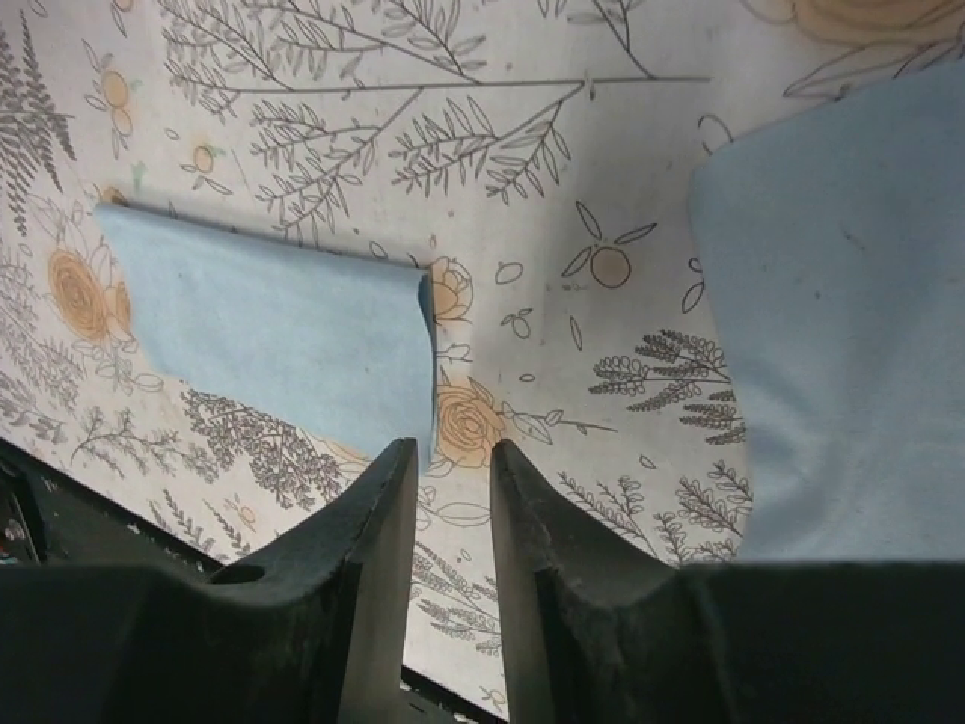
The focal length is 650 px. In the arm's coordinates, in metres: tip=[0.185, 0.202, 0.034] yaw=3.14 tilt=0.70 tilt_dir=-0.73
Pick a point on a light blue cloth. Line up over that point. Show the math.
Light blue cloth: at (291, 328)
Spot straight below the gripper: (514, 397)
Gap right in the picture ~ -0.077 m
Gap up in the picture ~ 0.006 m
Picture right, in the arm's axes = (cos(yaw), sin(yaw)) = (cos(3.14), sin(3.14)) = (-1.000, 0.002)
Picture up, in the arm's axes = (-sin(yaw), cos(yaw)) = (-0.002, -1.000)
Move = gap right * picture right + gap up * picture up = -0.077 * (-1.000, 0.002) + 0.006 * (-0.002, -1.000) = (0.077, -0.006) m
Goal = tip + move = (0.185, 0.202) + (0.077, -0.006) = (0.262, 0.196) m
Length of the move = sqrt(0.077**2 + (-0.006)**2) = 0.077 m
Lined up to begin with (within 0.02 m)? 0.077 >= 0.02, so no
